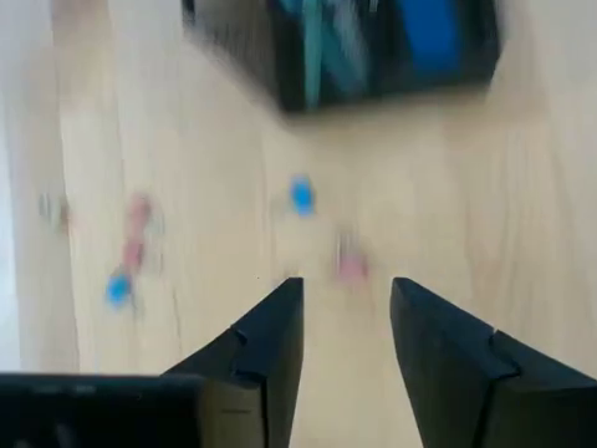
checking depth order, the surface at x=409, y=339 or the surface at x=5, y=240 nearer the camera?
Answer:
the surface at x=409, y=339
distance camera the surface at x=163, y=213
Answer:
238 millimetres
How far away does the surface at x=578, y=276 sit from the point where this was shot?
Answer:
173 millimetres
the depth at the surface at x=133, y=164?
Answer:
247 millimetres
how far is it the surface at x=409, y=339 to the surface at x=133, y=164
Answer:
212 millimetres
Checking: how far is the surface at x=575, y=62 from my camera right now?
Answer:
181 millimetres
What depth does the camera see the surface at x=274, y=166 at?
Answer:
220 millimetres
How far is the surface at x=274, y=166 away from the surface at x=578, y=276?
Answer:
154 millimetres
